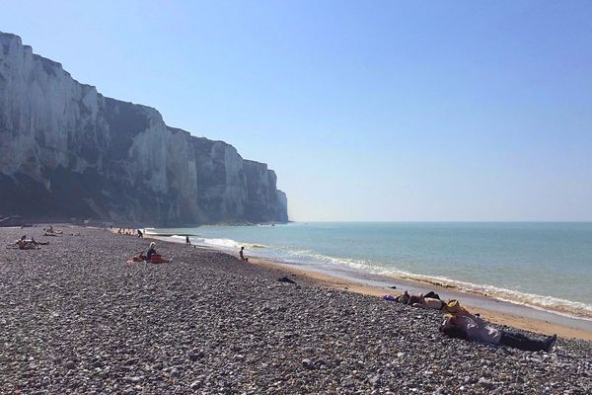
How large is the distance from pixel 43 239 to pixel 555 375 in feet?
112

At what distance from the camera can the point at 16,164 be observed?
72500mm

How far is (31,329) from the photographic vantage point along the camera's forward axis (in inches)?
353

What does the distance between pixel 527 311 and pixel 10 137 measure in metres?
74.7

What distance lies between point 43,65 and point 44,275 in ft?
253

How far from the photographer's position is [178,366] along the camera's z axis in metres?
7.29

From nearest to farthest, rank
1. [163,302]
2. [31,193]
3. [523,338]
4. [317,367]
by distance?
[317,367] < [523,338] < [163,302] < [31,193]

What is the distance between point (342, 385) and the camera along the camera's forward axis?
676 centimetres

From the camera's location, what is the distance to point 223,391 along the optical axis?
639cm

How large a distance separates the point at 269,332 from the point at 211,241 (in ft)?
172

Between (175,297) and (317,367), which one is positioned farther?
(175,297)

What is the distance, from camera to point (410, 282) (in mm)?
28750

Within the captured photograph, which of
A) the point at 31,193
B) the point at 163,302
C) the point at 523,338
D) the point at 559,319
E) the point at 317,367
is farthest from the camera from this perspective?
the point at 31,193

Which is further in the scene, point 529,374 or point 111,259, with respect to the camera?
point 111,259

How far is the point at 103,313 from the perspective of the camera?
10.5m

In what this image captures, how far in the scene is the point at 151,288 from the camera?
1376 cm

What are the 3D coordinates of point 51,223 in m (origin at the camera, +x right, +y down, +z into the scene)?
(-35.03, 3.75, 66.81)

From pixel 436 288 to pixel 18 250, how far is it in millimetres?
22710

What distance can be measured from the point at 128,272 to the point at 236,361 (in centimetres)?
1092

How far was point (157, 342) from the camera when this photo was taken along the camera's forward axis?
8570mm

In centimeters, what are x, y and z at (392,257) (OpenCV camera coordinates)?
(984, 610, 4762)

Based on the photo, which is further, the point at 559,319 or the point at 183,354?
the point at 559,319

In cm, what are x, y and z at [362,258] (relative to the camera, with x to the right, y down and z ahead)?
(656, 597, 4584)
